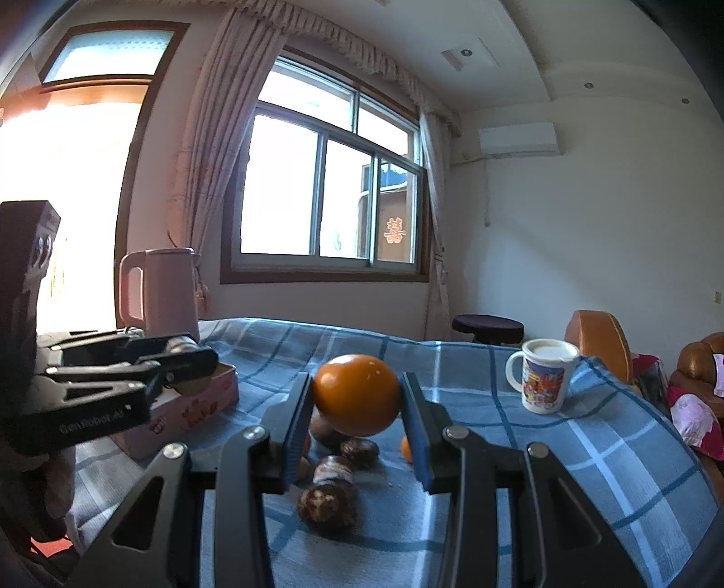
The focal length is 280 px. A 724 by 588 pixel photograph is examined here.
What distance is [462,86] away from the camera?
5.947 ft

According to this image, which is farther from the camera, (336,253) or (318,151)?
(336,253)

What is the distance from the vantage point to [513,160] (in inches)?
79.91

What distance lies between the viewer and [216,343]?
1.862 feet

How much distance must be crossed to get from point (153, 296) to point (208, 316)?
0.824 m

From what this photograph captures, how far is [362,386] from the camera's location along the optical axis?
0.101m

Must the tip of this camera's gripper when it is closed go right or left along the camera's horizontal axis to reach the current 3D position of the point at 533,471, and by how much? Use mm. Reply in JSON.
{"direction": "right", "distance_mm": 49}

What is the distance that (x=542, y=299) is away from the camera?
6.683 feet

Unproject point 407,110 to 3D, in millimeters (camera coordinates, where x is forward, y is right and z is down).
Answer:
(1991, 481, -1795)

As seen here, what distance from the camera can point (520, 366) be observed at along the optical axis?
15.93 inches

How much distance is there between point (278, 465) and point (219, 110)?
1472 millimetres

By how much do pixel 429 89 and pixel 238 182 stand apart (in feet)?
6.669

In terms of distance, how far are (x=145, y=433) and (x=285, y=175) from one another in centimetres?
162.3

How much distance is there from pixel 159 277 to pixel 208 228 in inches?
28.20

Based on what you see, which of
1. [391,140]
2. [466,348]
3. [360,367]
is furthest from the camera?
[391,140]

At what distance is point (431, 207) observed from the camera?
2.370 meters

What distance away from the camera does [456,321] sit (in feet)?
6.990

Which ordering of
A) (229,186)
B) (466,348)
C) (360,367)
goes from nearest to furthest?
1. (360,367)
2. (466,348)
3. (229,186)

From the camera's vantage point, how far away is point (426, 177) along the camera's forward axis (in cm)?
235.2

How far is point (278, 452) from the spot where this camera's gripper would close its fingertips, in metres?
0.062

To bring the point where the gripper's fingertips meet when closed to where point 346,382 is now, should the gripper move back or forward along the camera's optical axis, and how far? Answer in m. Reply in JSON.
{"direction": "back", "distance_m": 0.026}

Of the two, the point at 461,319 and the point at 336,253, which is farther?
the point at 461,319

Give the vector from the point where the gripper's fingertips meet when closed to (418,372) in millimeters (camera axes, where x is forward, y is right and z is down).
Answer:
(343, 113, 74)

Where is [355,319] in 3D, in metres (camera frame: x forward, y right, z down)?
(1.967, 0.016, 0.066)

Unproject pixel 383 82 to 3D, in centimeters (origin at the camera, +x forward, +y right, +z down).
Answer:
(172.2, 25.3, -190.0)

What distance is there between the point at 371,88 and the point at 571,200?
1919 millimetres

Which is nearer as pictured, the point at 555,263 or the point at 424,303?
the point at 555,263
